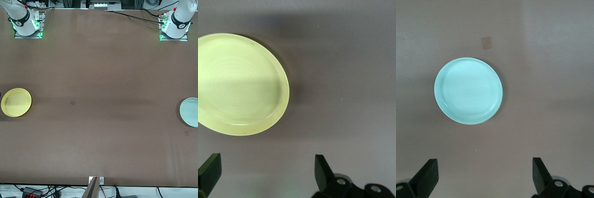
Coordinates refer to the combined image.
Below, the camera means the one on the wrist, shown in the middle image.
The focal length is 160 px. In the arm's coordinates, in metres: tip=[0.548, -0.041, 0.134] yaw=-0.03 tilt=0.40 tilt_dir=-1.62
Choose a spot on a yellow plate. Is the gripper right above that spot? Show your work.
Yellow plate: pixel (231, 83)
Spot straight below the gripper: (273, 96)
Error right in the picture ≈ -0.070 m
Error up in the picture ≈ 0.024 m
Picture right, in the arm's axes = (cos(yaw), sin(yaw)) = (cos(-0.03), sin(-0.03)) = (1.000, -0.030)
Picture up, in the arm's axes = (-sin(yaw), cos(yaw)) = (0.030, 1.000)
Move = error right × picture right + error up × picture up = -0.070 × (1.000, -0.030) + 0.024 × (0.030, 1.000) = (-0.069, 0.026) m
Target = tip + move = (0.548, -0.041) + (-0.069, 0.026) = (0.479, -0.015) m
Length of the move = √((-0.069)² + 0.026²) = 0.074 m
Lined up (within 0.02 m)? 0.074 ≥ 0.02, so no
